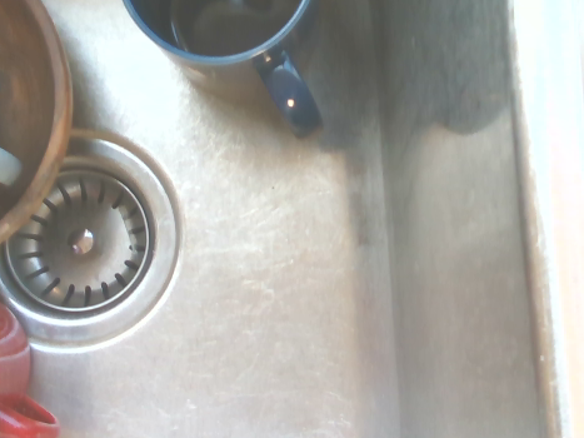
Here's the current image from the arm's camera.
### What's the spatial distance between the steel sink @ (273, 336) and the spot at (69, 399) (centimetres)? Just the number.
10.7

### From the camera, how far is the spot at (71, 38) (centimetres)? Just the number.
39.3

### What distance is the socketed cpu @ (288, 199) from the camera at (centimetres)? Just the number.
Not visible

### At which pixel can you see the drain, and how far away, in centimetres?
(83, 242), 38.8 cm

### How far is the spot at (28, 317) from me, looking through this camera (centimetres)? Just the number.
38.0

